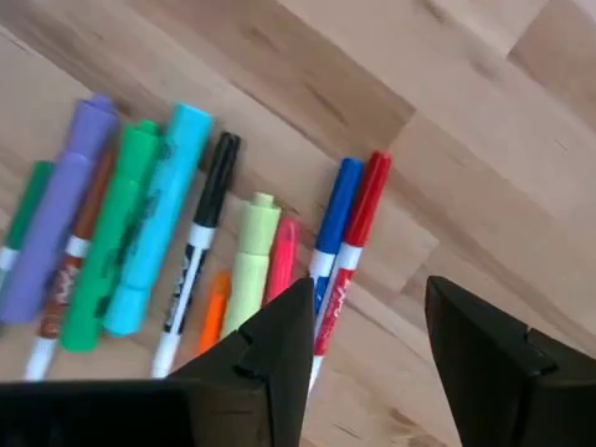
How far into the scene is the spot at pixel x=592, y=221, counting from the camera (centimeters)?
~19.4 cm
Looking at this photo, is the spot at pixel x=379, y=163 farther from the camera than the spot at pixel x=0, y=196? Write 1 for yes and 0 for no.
0
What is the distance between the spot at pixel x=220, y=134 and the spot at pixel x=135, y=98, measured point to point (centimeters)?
~4.6 cm
